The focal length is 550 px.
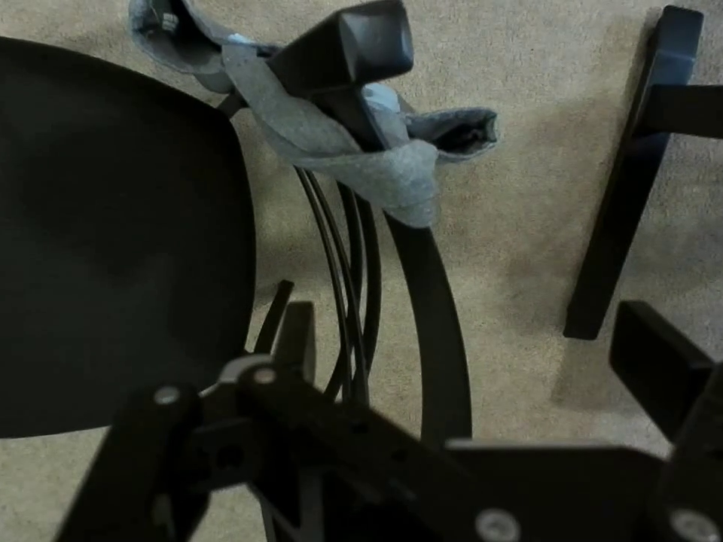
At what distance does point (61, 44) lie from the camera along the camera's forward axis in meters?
0.96

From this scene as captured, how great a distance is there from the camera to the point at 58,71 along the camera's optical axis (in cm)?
57.1

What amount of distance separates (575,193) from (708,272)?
39.0cm

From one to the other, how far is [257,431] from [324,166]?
157 millimetres

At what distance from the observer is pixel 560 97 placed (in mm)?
1084

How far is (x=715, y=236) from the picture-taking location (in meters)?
1.22

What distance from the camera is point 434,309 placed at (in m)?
0.27

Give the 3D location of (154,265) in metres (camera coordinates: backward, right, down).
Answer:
(-0.629, -0.236, -0.006)

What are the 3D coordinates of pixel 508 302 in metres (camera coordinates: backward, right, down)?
(-1.218, 0.325, 0.071)

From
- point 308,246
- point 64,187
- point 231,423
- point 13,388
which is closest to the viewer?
point 231,423

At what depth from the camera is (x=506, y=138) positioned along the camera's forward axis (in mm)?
1099

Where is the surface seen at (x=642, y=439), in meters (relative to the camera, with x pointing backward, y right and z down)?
(-1.390, 0.707, 0.425)

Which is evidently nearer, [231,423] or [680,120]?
[231,423]

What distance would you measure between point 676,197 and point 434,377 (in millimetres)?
1120

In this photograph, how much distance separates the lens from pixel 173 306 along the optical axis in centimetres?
64.8

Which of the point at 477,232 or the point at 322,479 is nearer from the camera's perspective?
the point at 322,479

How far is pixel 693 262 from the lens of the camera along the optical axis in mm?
1236

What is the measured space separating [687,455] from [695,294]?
1.38 meters

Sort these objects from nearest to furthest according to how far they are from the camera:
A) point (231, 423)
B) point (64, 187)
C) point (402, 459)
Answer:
point (402, 459), point (231, 423), point (64, 187)

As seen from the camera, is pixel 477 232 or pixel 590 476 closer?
pixel 590 476

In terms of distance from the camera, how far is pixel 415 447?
8.7 cm

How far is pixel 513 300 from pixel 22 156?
959mm

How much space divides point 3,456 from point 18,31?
87.0 centimetres
